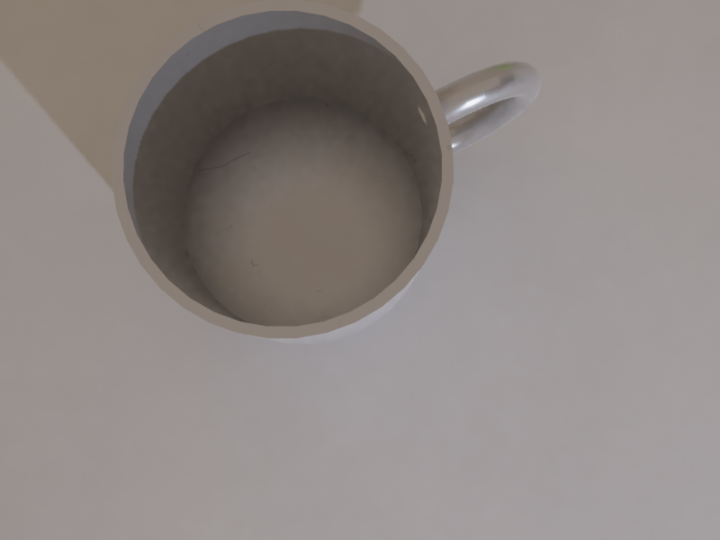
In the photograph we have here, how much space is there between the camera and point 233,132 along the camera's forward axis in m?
0.440

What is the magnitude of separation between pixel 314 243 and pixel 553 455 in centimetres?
10.9

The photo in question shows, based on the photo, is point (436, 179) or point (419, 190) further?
point (419, 190)

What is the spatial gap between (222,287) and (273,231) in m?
0.026

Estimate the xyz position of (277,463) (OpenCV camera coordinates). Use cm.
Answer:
(-2.8, 6.6, 43.6)

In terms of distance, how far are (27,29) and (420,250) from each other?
196 mm

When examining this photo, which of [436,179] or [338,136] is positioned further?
[338,136]

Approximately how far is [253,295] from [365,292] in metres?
0.038

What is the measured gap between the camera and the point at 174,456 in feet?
1.430

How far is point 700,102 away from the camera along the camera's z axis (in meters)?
0.445

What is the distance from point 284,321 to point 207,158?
0.204 ft

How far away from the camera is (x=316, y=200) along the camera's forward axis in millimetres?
438

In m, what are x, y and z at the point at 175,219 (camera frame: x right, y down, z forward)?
(-0.061, -0.017, 0.418)

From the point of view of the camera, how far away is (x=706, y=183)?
44.2 cm

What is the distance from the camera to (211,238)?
0.437 m

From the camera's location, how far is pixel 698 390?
17.22 inches

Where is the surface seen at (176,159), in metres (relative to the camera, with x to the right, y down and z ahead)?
(-0.058, -0.035, 0.405)

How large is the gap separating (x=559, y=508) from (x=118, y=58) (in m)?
0.218

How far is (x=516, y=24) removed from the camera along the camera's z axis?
447 millimetres

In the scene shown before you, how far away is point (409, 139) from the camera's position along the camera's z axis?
0.404m
